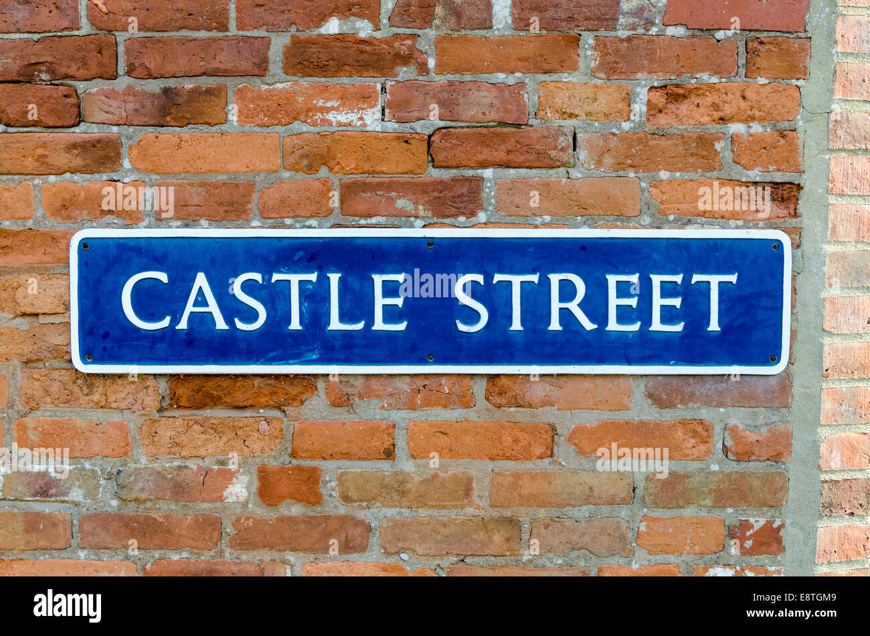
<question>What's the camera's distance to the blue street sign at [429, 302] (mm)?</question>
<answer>1139 mm</answer>
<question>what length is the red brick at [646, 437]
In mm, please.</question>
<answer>219 mm</answer>
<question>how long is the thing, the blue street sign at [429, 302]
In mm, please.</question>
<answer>1073 mm</answer>
